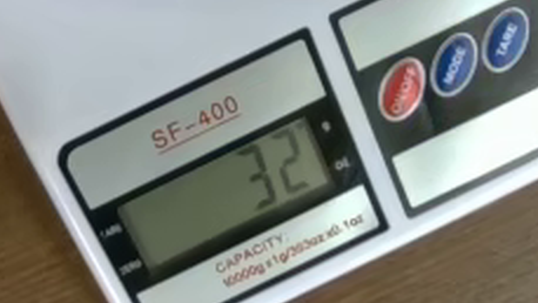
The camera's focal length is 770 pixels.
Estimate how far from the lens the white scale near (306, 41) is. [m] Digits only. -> 0.183
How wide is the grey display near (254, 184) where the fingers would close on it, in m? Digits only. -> 0.018
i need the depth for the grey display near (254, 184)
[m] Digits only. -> 0.191
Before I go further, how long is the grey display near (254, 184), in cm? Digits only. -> 5.1
